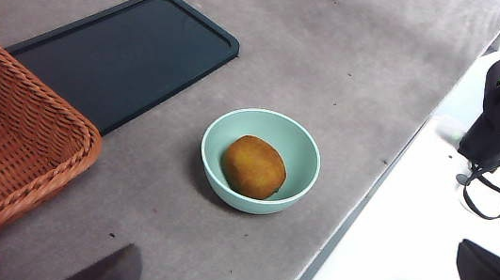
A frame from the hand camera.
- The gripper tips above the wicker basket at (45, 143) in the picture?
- No.
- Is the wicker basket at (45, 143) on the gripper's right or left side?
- Left.
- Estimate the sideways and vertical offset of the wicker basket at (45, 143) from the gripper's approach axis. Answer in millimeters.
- Left: 244 mm / down: 65 mm.
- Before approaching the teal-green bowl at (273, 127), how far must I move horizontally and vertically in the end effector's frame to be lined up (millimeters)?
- Left: 32 mm / down: 73 mm.
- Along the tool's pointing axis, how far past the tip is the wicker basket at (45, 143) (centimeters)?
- 28.2 cm.
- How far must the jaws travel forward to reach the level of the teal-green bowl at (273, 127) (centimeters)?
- 36.0 cm.
